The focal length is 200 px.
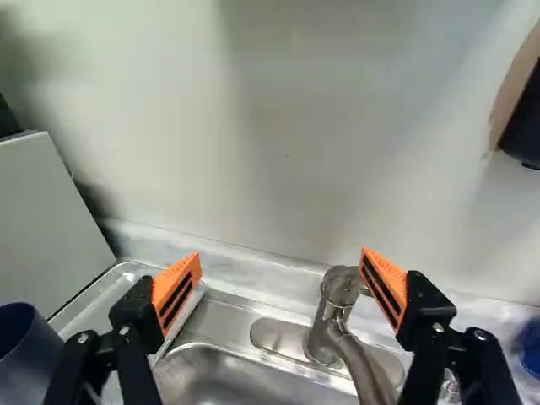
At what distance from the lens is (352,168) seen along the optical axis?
0.940 feet

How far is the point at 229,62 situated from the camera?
25.7 cm

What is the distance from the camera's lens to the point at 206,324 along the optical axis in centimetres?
38.6

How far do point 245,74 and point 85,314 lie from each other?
1.734ft

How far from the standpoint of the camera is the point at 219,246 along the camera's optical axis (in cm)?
43.2

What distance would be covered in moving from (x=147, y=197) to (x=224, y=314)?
0.960 ft

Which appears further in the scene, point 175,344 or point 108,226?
point 108,226

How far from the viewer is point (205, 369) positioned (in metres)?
0.36

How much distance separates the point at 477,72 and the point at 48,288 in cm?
69.1

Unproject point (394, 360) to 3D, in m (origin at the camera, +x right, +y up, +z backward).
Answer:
(0.198, -0.256, -0.336)

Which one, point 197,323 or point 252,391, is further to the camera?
point 197,323

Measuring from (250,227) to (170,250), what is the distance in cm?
21.0

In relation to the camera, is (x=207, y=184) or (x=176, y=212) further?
(x=176, y=212)

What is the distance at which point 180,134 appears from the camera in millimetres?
328

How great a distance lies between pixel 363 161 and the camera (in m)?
0.28

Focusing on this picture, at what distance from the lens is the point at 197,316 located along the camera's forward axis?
39.6 cm

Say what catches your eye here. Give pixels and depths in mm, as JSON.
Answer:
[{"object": "faucet", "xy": [342, 291], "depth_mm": 247}, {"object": "metal tray", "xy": [105, 299], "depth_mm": 422}]

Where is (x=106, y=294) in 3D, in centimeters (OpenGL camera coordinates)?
(-36.9, -18.3, -42.9)
